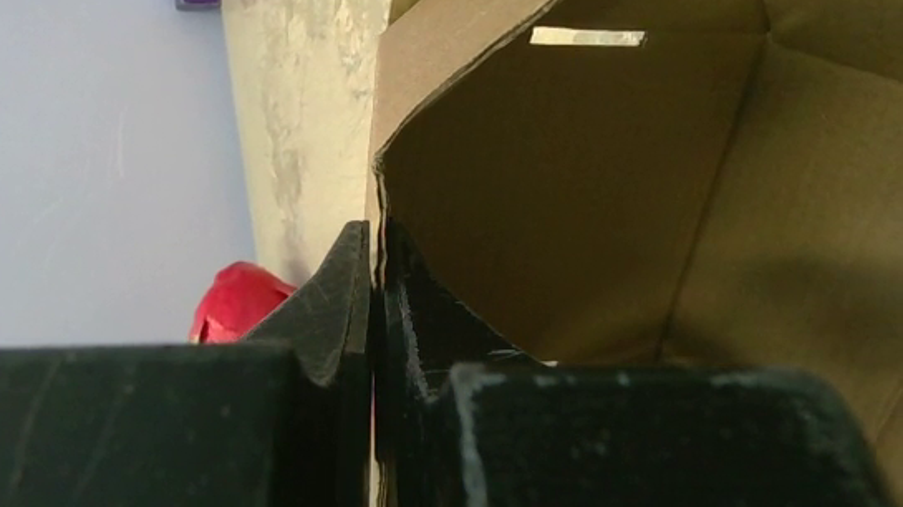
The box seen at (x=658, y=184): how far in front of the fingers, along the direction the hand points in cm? 2.9 cm
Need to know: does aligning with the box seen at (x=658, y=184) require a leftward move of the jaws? No
